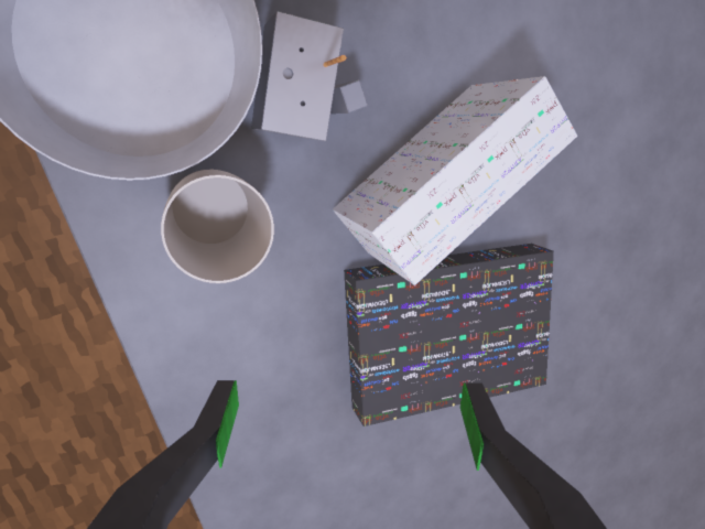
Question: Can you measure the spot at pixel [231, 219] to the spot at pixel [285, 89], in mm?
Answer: 139

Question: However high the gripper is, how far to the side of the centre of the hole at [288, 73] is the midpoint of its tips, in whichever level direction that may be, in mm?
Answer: 127

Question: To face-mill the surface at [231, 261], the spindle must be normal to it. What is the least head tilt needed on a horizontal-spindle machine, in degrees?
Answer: 2

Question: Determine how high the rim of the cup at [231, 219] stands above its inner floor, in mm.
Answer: 110

